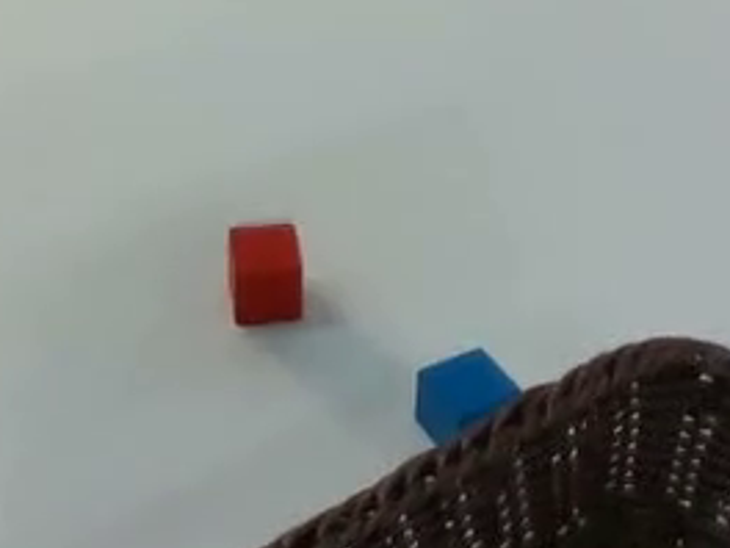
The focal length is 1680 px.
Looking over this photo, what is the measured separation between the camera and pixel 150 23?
87.3cm

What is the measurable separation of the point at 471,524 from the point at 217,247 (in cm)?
22.5

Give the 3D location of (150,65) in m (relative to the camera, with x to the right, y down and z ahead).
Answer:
(-0.107, -0.105, 0.844)

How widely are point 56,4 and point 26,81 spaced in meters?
0.075

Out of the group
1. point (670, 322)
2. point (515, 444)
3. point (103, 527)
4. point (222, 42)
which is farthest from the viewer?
point (222, 42)

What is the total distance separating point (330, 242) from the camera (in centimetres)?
74.3

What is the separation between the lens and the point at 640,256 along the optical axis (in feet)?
2.446

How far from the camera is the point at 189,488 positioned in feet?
2.060

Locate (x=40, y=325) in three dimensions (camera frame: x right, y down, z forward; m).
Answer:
(-0.135, 0.021, 0.692)

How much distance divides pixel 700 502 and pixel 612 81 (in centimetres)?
30.0

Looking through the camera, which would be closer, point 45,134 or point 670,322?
point 670,322

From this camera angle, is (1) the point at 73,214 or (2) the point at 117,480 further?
(1) the point at 73,214

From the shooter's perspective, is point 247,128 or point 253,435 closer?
point 253,435

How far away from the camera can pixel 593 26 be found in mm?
883

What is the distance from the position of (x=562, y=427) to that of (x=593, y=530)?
0.050 metres

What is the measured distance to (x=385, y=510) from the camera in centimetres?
53.0

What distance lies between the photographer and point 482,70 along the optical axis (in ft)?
2.792

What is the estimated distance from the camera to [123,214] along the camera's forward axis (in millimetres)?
752

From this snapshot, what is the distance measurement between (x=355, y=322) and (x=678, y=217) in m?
0.162

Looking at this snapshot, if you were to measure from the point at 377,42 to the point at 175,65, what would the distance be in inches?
4.09

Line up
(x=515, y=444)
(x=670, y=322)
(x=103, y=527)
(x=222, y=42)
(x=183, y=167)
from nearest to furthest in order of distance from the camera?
(x=515, y=444), (x=103, y=527), (x=670, y=322), (x=183, y=167), (x=222, y=42)

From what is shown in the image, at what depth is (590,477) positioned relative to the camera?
0.591m

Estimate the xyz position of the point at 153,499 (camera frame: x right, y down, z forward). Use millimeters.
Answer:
(-79, 85, 623)
